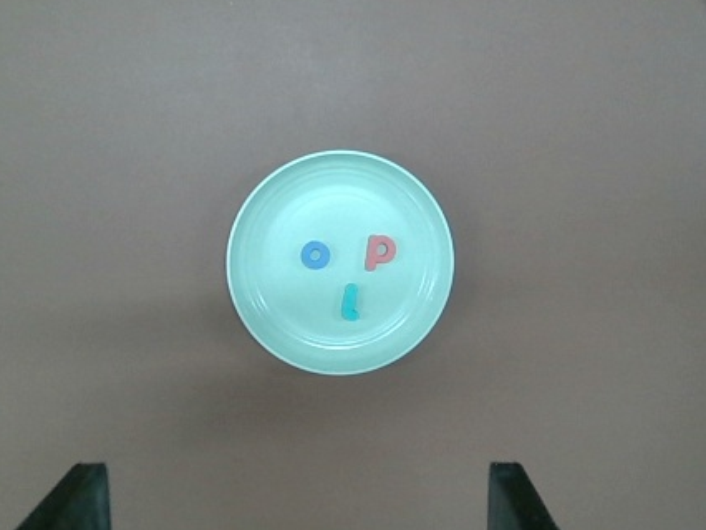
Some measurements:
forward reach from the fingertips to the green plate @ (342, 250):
41.7 cm
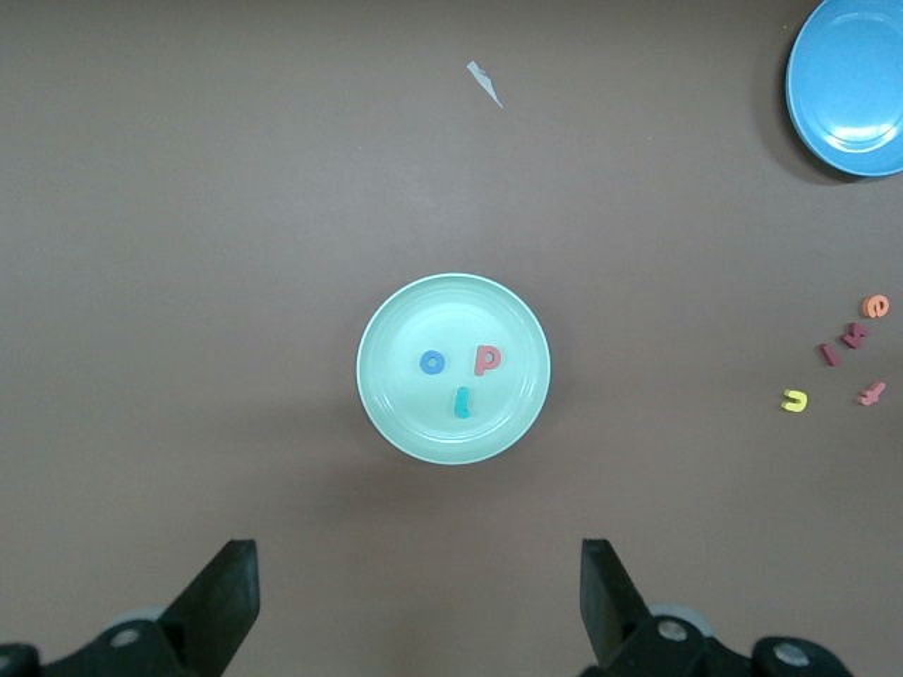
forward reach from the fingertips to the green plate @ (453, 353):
41.6 cm
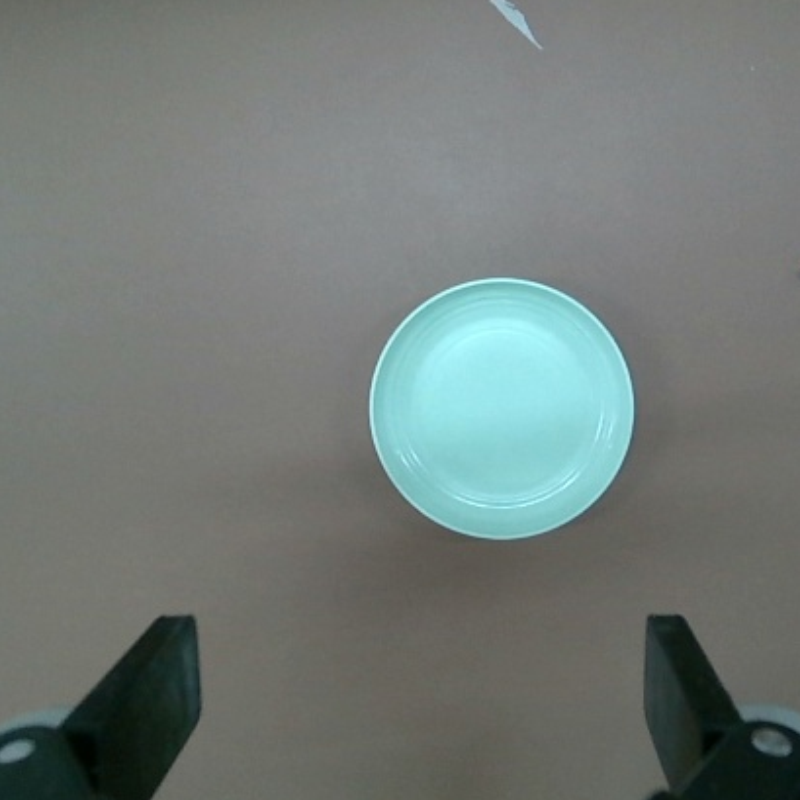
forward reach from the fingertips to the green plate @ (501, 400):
42.5 cm
